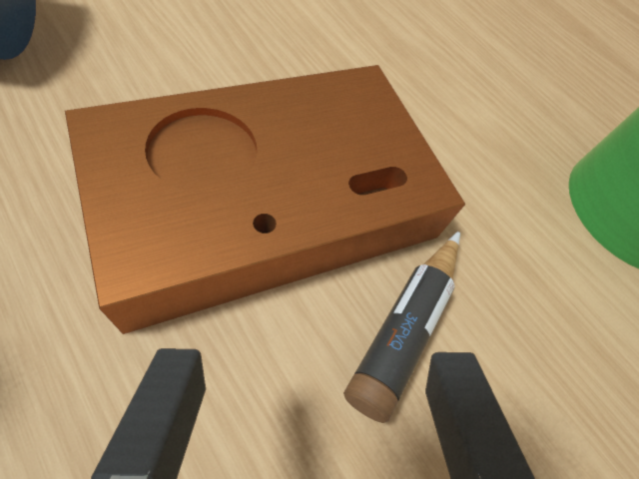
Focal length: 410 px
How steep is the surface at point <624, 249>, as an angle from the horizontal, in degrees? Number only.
90
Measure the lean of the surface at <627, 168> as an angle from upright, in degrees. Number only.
0
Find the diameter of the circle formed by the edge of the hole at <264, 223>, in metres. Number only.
0.009
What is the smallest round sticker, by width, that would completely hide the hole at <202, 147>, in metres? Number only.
0.045
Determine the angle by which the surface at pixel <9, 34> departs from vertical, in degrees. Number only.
0
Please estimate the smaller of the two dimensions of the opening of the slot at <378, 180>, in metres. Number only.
0.011
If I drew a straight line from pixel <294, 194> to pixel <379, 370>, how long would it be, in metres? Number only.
0.075
